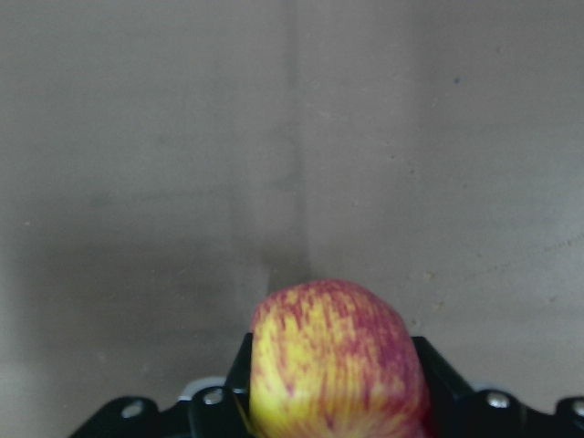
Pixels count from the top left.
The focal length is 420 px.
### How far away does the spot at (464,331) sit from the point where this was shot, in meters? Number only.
0.173

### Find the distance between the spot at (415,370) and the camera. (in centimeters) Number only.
11.8

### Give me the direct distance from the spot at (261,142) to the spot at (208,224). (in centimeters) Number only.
3.6

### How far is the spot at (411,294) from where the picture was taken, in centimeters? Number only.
16.9

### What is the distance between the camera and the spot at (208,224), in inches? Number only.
6.2

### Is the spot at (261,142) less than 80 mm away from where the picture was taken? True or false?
false

